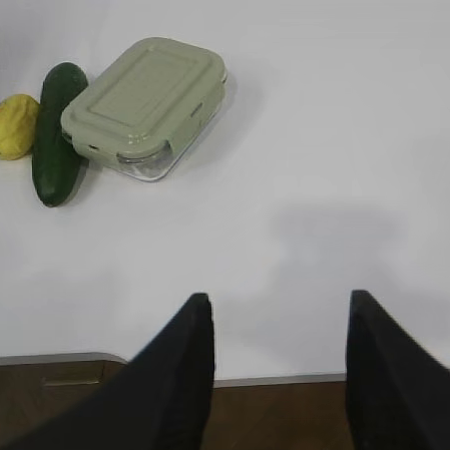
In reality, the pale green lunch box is 0.140 meters wide.
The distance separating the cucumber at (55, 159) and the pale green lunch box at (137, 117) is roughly 0.081 meters.
